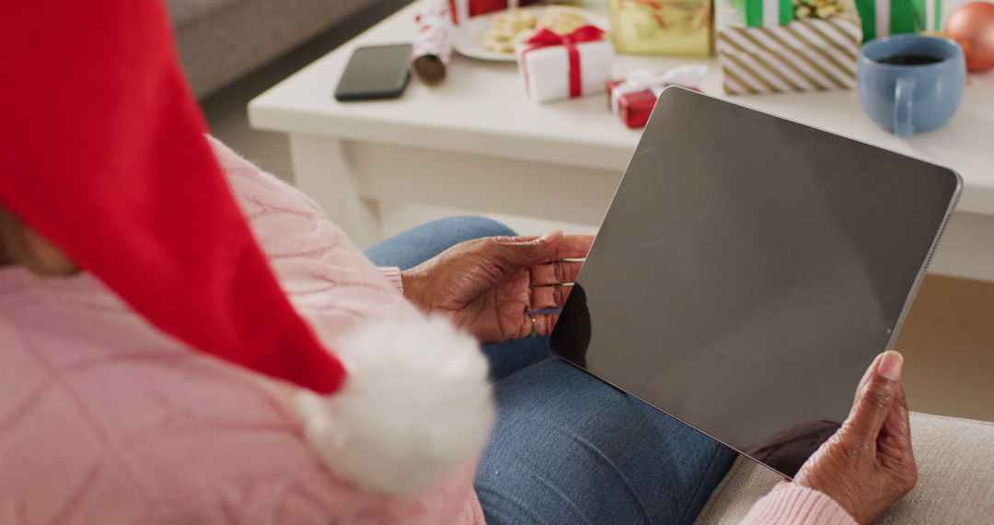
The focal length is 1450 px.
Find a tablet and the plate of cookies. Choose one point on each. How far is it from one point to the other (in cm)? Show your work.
Tablet: at (752, 273), depth ~ 101.0 cm
Plate of cookies: at (518, 29), depth ~ 152.0 cm
Gap in the image plane ~ 29.6 cm
Depth gap = 152.0 - 101.0 = 51.0 cm
Distance = sqrt(gap in the image plane**2 + depth gap**2) = sqrt(29.6**2 + 51.0**2) = 59.0 cm
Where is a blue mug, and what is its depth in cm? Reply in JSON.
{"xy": [910, 82], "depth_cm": 121.0}
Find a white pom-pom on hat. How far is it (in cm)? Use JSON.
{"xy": [402, 405], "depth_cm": 71.2}
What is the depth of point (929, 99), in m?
1.216
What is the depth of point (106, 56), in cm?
65.8
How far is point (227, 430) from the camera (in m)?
0.734
